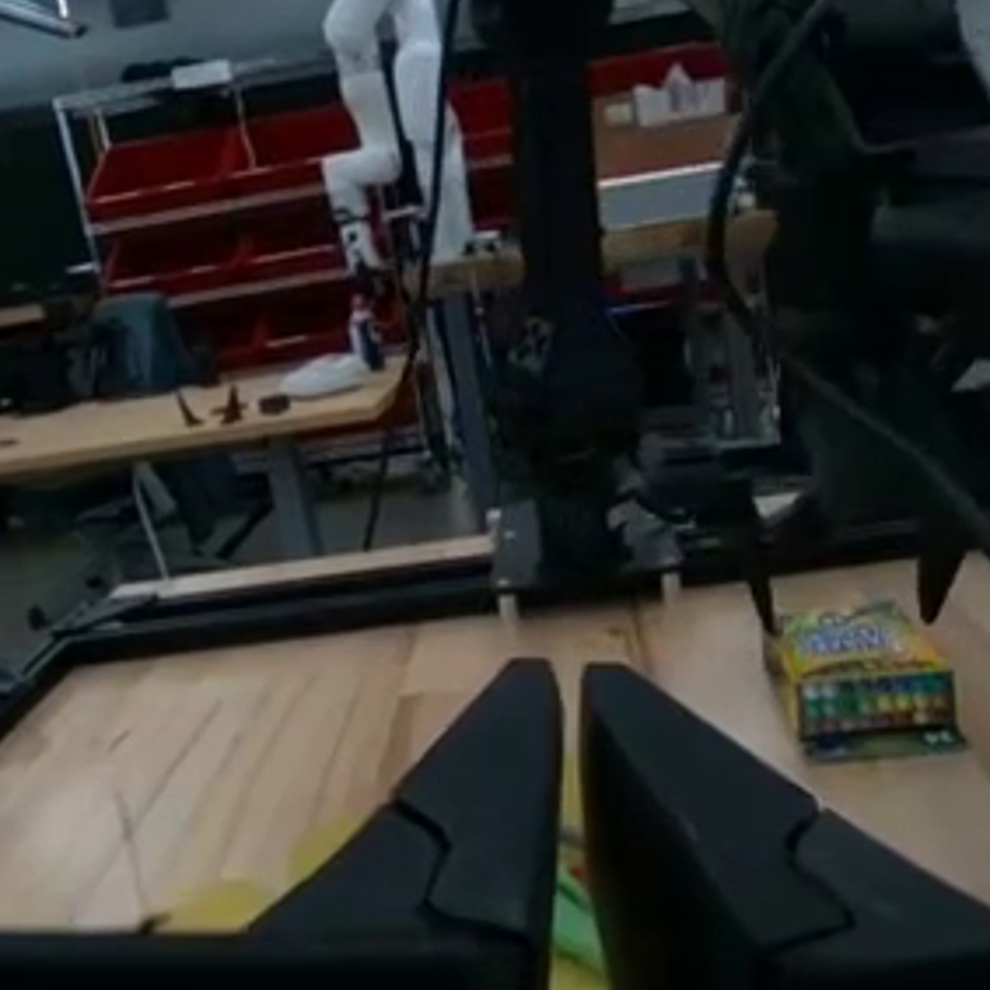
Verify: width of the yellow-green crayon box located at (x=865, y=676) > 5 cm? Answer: Yep
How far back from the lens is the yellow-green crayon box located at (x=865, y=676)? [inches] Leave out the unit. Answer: 20.6
